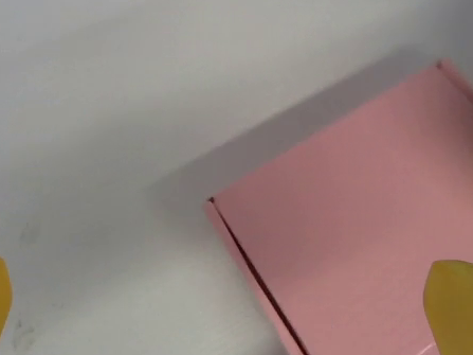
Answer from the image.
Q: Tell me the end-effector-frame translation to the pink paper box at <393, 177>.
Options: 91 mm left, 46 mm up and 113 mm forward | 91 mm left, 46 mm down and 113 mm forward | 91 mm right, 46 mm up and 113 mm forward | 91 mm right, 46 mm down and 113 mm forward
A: 91 mm right, 46 mm down and 113 mm forward
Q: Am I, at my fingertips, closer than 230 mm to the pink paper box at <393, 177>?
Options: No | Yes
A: Yes
